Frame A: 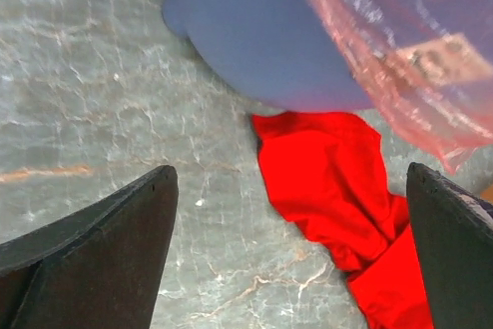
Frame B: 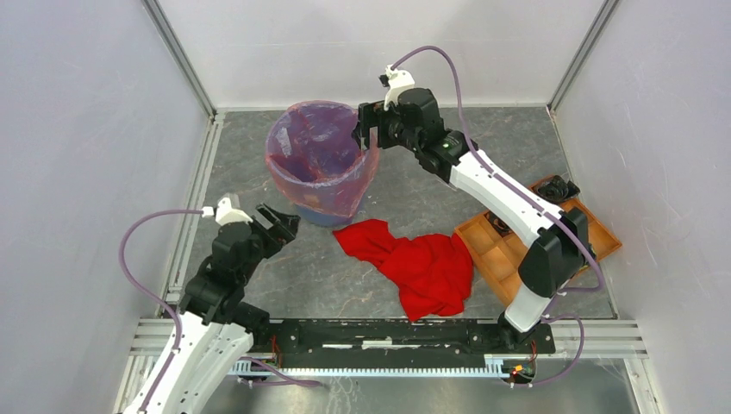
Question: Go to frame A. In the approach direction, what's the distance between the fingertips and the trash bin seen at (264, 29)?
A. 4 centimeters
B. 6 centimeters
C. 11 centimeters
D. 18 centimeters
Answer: C.

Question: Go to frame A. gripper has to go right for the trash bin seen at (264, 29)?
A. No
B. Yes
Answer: A.

